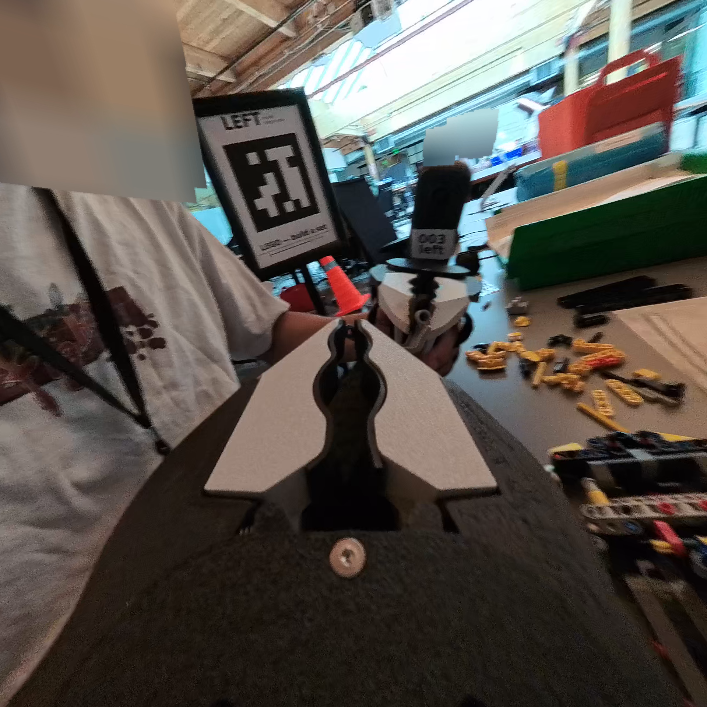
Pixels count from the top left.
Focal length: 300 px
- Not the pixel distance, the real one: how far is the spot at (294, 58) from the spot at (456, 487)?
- 245 inches.
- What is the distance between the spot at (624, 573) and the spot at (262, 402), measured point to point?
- 8 inches.
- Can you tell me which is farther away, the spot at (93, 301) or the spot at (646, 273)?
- The spot at (646, 273).
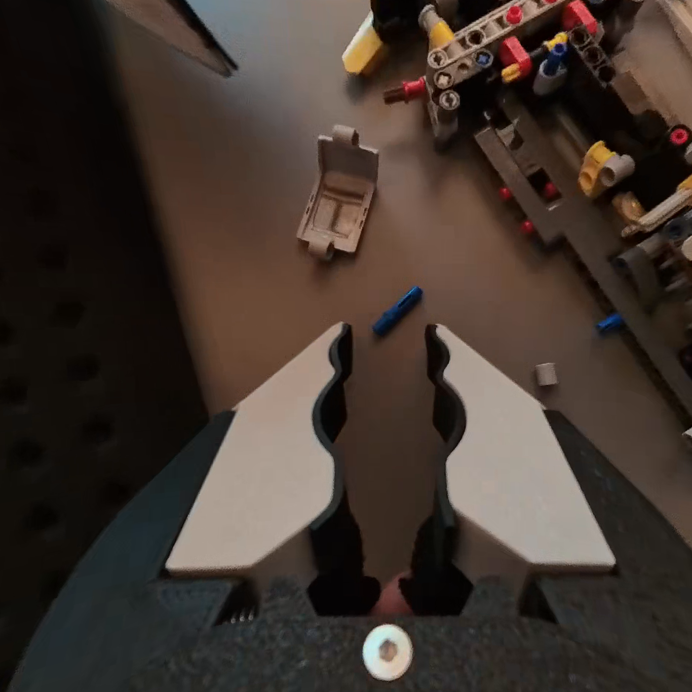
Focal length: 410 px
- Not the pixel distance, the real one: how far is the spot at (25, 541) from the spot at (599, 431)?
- 8 inches.
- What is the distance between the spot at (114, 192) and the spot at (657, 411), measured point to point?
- 9 inches.
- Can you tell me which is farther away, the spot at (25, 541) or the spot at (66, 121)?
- The spot at (66, 121).
